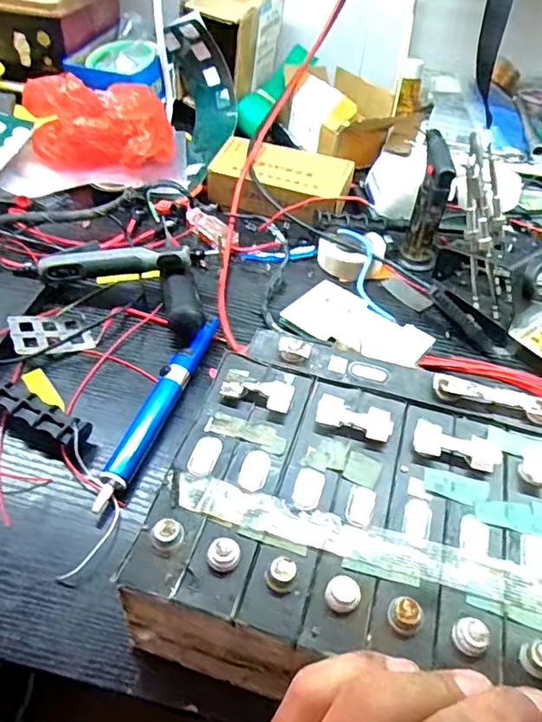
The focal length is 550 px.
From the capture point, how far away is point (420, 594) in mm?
249

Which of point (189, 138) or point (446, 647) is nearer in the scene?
point (446, 647)

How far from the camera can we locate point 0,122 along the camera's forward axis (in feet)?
2.060

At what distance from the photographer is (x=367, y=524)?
272 millimetres

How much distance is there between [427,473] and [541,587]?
0.072 m

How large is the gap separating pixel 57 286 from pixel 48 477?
0.193 m

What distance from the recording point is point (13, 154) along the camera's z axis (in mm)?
611

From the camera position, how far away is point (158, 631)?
0.277 metres

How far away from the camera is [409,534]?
0.269 m

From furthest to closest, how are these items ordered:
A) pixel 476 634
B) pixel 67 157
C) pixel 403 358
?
1. pixel 67 157
2. pixel 403 358
3. pixel 476 634

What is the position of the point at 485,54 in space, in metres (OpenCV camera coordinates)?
(0.218, -0.312, 0.562)

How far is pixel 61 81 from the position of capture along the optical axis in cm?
59.1

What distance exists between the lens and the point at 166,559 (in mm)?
250

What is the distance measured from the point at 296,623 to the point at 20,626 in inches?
7.14

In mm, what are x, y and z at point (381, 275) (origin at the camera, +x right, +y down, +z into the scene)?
(112, -86, 560)

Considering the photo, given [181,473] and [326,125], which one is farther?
[326,125]

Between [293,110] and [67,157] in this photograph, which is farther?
[293,110]

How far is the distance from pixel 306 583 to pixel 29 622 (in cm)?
18.0

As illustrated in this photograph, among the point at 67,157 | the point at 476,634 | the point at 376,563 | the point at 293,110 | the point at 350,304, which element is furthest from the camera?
the point at 293,110

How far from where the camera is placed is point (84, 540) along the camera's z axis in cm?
36.3

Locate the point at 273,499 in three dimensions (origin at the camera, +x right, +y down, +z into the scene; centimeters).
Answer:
(0.1, 6.9, 27.7)

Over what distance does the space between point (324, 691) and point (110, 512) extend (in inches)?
8.37

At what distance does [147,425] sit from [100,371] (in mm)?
78
